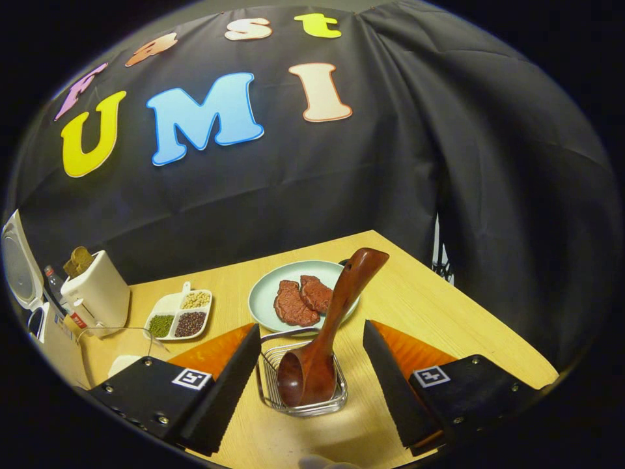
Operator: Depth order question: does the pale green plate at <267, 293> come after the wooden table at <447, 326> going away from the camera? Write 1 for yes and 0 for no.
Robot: 1
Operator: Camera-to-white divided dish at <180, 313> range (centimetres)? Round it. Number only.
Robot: 33
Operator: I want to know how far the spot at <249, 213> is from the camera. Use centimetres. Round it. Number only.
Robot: 57
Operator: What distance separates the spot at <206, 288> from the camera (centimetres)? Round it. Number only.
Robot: 42
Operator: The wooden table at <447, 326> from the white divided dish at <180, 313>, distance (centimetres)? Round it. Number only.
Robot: 47
